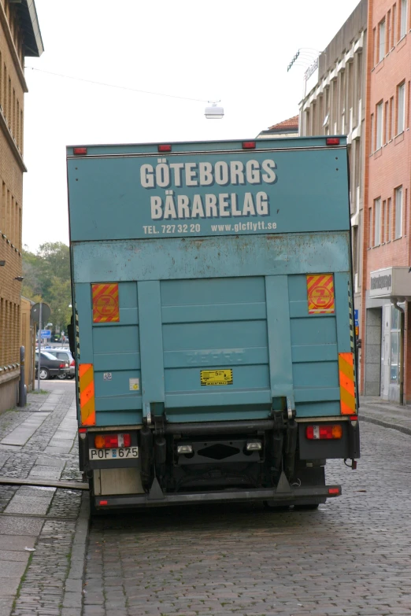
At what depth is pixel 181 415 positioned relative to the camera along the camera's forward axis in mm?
9656

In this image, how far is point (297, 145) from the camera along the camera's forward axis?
9.98m

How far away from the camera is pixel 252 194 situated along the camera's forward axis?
32.5 ft

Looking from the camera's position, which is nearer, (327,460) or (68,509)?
(68,509)

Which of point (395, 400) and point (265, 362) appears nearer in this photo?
point (265, 362)

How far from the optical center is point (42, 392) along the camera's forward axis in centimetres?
4153

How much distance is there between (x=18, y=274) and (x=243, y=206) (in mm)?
27351

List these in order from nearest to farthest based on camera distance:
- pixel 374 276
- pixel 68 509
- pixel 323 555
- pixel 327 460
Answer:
1. pixel 323 555
2. pixel 68 509
3. pixel 327 460
4. pixel 374 276

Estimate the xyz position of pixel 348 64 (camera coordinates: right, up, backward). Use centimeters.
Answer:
(610, 1041, -4669)

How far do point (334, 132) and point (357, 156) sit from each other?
20.1ft

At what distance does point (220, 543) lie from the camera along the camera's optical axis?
30.2 ft

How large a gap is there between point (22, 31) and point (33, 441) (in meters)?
20.1

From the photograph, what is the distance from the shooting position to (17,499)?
38.8ft

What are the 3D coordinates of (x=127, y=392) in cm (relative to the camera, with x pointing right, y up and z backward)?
(-69, -74, -958)

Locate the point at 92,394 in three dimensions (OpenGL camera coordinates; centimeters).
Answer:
(-99, -76, -957)

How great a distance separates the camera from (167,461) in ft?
32.3

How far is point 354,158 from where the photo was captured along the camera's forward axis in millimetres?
45094

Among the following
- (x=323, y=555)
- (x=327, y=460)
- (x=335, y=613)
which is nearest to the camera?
(x=335, y=613)

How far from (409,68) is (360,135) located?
7.54 meters

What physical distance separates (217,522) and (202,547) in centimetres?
141

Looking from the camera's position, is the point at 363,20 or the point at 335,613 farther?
the point at 363,20

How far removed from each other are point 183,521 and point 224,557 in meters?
2.10

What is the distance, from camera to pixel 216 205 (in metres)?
9.92
